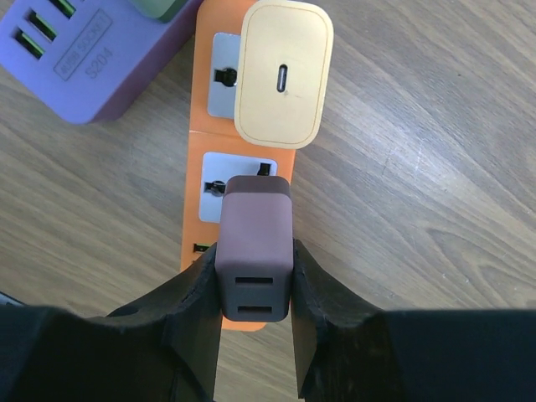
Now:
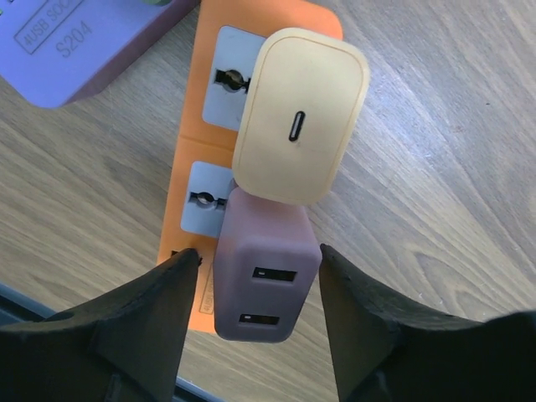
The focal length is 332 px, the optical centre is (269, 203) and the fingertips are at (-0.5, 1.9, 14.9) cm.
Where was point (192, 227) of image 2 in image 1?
[209, 216]
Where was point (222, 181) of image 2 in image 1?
[231, 167]
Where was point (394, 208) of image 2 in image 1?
[396, 185]
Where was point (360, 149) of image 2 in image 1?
[353, 133]
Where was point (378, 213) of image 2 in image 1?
[382, 194]
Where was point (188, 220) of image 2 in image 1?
[206, 210]
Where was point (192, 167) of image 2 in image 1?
[203, 159]
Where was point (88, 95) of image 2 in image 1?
[110, 120]
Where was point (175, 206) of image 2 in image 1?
[192, 198]
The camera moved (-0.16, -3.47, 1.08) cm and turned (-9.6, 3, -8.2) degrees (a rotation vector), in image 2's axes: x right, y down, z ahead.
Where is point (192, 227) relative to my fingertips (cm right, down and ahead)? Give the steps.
In image 1: (209, 216)
Lens distortion: small
Without the rotation = (209, 216) rotated by (9.6, -3, 8.2) degrees = (193, 150)
Shift in y = 150 - 227 = -77 px
Pixels from centre = 150 - 203 = -53 px
Depth = (focal length × move down - pixels from centre × move ahead) / shift = (332 × (-3.47) - (-53) × 1.08) / (-77) = (-1152.04 - (-57.24)) / (-77) = -1094.8 / (-77) = 14.2 cm
Right of the camera = (x - centre x) × depth / focal length = (192 - 269) × 14.2 / 332 = -3.3 cm
Down from the camera = (y - centre y) × depth / focal length = (227 - 203) × 14.2 / 332 = 1.0 cm
Offset = (right, down, depth) - fingertips = (-3.3, 1.0, 14.2) - (-0.5, 1.9, 14.9) = (-2.8, -0.9, -0.7) cm
Between the fingers? maybe
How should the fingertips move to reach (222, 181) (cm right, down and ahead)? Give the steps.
In image 1: (231, 167)
Lens distortion: small
Without the rotation = (231, 167) rotated by (9.6, -3, 8.2) degrees = (222, 102)
Shift in y = 102 - 181 = -79 px
Pixels from centre = 102 - 203 = -101 px
Depth = (focal length × move down - pixels from centre × move ahead) / shift = (332 × (-3.47) - (-101) × 1.08) / (-79) = (-1152.04 - (-109.08)) / (-79) = -1042.96 / (-79) = 13.2 cm
Right of the camera = (x - centre x) × depth / focal length = (222 - 269) × 13.2 / 332 = -1.9 cm
Down from the camera = (y - centre y) × depth / focal length = (181 - 203) × 13.2 / 332 = -0.9 cm
Offset = (right, down, depth) - fingertips = (-1.9, -0.9, 13.2) - (-0.5, 1.9, 14.9) = (-1.4, -2.8, -1.7) cm
Between the fingers? no
